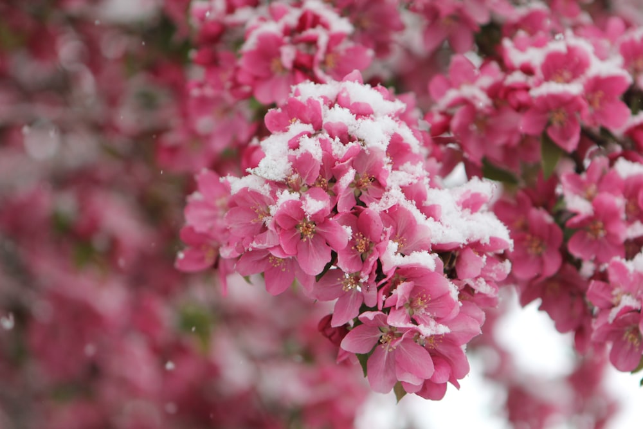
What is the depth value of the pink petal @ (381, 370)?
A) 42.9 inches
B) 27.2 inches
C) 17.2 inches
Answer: C
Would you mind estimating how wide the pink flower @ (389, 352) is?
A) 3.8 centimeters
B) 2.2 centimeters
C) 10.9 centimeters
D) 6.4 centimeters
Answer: A
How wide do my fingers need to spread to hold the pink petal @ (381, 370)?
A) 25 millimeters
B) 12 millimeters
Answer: B
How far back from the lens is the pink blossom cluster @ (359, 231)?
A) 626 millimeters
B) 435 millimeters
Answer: B
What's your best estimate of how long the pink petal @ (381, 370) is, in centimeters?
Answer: 2.0 centimeters
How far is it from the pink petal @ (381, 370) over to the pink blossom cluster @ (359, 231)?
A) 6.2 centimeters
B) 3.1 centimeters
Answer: A
